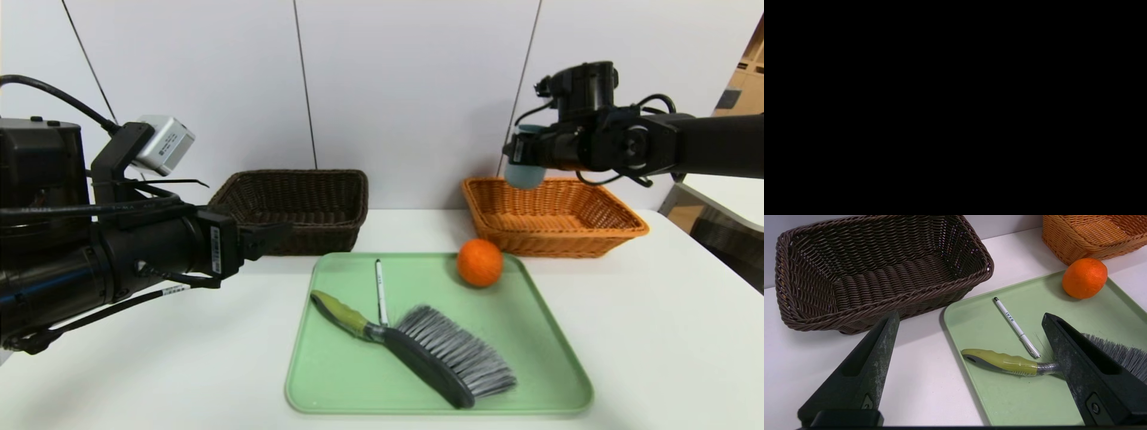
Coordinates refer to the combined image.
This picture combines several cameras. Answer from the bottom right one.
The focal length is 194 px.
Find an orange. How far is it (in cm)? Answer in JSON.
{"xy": [1085, 277], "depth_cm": 34.9}
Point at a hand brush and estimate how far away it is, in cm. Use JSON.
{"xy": [1003, 362], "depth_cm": 29.3}
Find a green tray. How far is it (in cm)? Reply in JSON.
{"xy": [1003, 400], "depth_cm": 29.1}
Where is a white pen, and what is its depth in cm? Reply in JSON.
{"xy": [1016, 327], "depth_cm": 34.9}
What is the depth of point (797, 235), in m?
0.302
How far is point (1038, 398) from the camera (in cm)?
29.5
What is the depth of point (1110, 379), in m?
0.072
